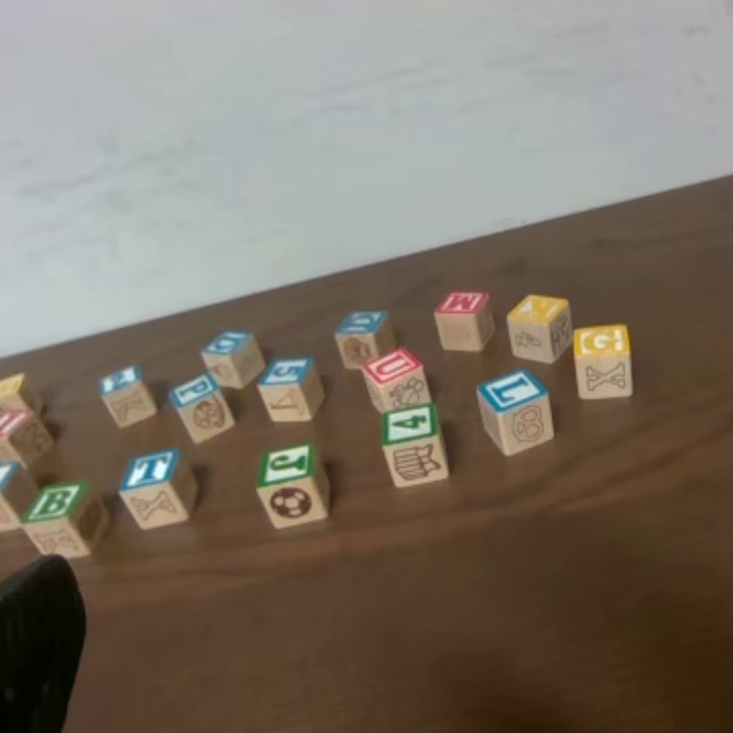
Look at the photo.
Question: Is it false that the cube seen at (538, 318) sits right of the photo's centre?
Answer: no

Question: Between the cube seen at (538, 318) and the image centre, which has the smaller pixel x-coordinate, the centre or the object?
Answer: the centre

